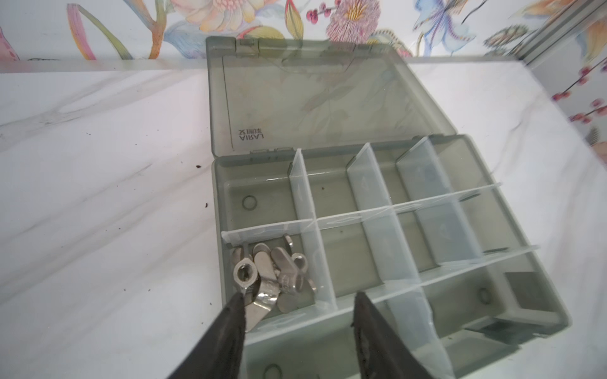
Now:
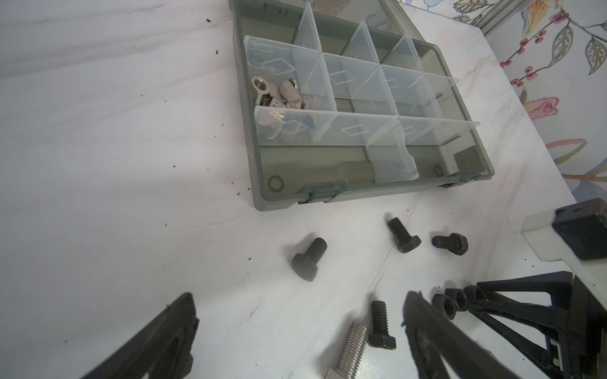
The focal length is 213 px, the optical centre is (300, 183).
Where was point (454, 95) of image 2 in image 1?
[497, 200]
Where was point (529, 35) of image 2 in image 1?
[592, 62]
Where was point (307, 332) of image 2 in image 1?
out of view
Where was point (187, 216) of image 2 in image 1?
out of view
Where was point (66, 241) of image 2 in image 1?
out of view
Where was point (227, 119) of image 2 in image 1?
[216, 294]
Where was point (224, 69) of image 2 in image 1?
[214, 224]
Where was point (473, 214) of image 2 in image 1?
[543, 354]
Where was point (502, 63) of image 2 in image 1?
[556, 96]
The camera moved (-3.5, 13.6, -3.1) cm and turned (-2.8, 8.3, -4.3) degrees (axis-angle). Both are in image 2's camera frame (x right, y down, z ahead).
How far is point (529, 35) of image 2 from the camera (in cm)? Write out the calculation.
Match in image 1: (592, 62)
Lens distortion: small, but non-square pixels can throw off triangulation
Depth by eye: about 52.1 cm
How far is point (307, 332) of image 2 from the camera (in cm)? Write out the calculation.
Match in image 1: out of view, so can't triangulate
Depth by eye: about 17.7 cm
